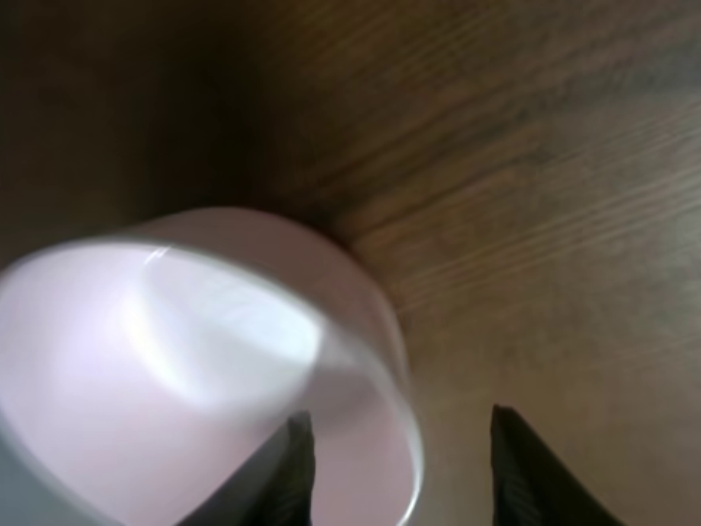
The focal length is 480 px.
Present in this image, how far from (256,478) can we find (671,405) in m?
0.141

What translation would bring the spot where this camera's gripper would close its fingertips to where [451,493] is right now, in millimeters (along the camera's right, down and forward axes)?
(34, 60, 96)

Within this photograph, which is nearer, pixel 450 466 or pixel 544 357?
pixel 544 357

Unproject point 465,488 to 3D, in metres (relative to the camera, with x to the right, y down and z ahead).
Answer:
(0.046, 0.091, 0.187)

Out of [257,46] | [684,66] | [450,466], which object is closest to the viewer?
[684,66]

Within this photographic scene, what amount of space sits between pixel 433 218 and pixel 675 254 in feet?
0.220

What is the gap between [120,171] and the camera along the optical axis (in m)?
0.150

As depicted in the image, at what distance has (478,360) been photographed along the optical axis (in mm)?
154

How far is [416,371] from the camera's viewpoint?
0.533 ft

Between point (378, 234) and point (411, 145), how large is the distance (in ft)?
0.093

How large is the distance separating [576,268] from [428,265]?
0.139 ft

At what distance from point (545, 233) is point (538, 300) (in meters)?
0.022

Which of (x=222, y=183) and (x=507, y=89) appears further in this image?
(x=222, y=183)

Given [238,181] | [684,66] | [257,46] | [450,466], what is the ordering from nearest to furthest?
[684,66]
[257,46]
[238,181]
[450,466]

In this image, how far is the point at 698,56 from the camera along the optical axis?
0.324 ft

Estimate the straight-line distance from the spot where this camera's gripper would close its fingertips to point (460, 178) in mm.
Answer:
69

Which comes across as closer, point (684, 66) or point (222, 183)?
point (684, 66)

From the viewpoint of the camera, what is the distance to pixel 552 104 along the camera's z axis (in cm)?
11.1

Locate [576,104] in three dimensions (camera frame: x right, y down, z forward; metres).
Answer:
(0.055, -0.038, 0.110)

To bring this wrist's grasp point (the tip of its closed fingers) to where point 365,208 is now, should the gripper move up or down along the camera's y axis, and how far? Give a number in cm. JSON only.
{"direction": "up", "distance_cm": 5.0}

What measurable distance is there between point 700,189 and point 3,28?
0.189 meters

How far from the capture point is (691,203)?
0.114m

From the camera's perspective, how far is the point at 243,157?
5.43 inches

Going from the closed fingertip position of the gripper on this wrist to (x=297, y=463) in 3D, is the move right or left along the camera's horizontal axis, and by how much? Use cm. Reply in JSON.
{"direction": "left", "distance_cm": 1.7}

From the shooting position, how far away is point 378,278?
5.81 inches

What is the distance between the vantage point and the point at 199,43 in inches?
4.92

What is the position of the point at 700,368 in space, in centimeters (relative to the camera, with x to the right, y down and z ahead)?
(10.8, 3.3, 13.7)
